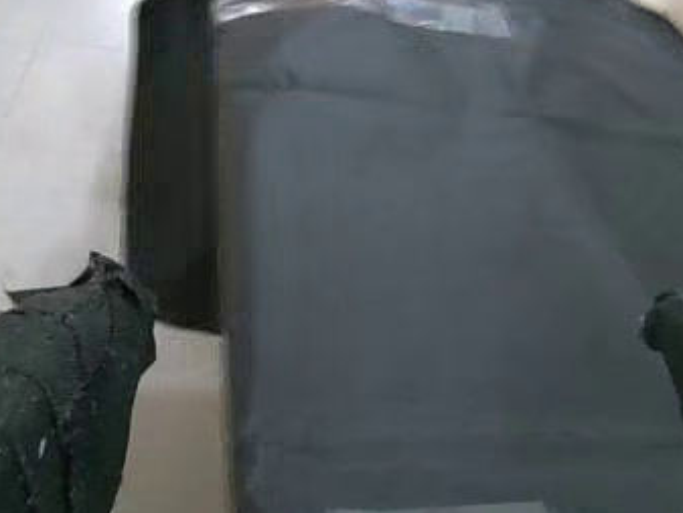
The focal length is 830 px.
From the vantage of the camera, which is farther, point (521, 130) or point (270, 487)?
point (521, 130)

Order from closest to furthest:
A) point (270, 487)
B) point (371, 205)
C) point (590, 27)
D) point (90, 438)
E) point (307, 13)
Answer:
1. point (90, 438)
2. point (270, 487)
3. point (371, 205)
4. point (307, 13)
5. point (590, 27)

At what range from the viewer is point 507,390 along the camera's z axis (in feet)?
0.774

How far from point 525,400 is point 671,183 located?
177 millimetres

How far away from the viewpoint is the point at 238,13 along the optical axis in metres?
0.441

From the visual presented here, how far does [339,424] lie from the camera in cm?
21.5

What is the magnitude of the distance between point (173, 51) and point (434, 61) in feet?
1.223

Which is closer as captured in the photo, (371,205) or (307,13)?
(371,205)

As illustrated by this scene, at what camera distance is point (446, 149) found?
0.350 metres

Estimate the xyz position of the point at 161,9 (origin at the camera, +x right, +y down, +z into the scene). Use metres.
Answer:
(-0.158, -0.216, 0.709)

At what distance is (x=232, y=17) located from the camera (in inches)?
17.19

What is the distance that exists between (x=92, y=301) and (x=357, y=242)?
0.197m

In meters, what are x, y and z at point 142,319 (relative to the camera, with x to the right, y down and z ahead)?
(-0.024, 0.008, 0.099)

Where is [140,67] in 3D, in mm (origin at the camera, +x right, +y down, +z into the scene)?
(-188, -176, 762)

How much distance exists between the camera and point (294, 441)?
20.9cm

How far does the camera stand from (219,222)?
297mm

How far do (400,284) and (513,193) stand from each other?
86 millimetres

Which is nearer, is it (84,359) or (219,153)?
(84,359)

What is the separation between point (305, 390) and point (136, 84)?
2.026ft

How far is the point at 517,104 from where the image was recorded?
401 mm

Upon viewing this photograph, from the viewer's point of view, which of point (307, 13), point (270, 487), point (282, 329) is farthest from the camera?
point (307, 13)

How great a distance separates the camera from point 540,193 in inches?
13.09

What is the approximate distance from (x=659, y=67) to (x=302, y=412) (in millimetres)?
370
